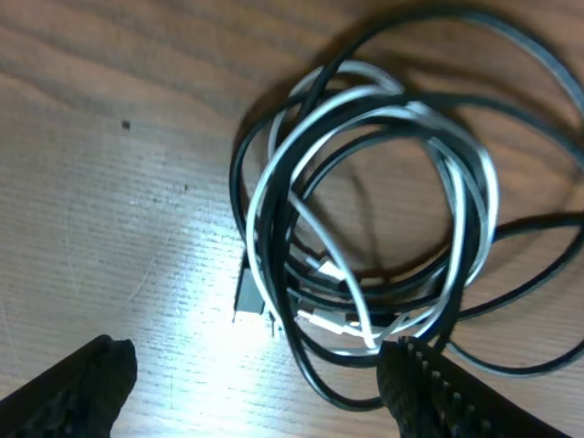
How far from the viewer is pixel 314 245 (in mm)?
191

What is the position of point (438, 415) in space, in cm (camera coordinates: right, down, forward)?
(2.8, 3.7, 7.7)

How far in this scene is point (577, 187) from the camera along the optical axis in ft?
0.630

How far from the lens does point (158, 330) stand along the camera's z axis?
203 mm

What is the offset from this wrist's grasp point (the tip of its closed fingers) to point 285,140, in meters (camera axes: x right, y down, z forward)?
(0.007, -0.064, 0.059)

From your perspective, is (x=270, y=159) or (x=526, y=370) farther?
(x=526, y=370)

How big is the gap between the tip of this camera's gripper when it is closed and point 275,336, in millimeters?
120

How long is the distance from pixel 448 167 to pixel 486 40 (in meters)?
0.051

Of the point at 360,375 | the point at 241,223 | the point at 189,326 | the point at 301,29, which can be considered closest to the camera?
the point at 301,29

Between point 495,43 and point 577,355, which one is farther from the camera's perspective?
point 577,355

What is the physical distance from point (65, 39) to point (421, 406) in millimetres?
168

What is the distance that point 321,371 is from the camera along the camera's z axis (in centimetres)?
22.4

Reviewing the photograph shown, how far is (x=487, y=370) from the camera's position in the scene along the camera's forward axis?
231 millimetres

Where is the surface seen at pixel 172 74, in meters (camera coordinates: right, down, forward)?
(-0.048, -0.057, 0.153)

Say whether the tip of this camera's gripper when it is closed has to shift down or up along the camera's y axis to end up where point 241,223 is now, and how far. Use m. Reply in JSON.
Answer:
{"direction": "up", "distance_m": 0.032}

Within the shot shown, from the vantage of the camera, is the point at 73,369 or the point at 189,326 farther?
the point at 189,326

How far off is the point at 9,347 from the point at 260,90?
189 millimetres

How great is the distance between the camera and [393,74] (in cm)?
16.3

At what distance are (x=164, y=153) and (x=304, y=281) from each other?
3.44 inches

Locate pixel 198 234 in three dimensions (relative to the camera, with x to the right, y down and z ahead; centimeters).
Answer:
(-4.4, 0.7, 18.3)

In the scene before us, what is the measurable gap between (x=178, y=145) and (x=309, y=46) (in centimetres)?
6.7

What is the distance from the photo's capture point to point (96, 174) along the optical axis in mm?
166

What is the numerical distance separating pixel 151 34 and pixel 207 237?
0.089 m

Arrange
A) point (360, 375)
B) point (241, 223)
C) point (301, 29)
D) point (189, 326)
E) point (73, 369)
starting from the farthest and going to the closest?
point (360, 375) → point (189, 326) → point (241, 223) → point (301, 29) → point (73, 369)

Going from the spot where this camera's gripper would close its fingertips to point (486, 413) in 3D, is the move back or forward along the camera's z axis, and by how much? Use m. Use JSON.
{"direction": "back", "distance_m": 0.031}

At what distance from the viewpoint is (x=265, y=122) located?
0.535 ft

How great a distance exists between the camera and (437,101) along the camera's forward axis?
0.166 meters
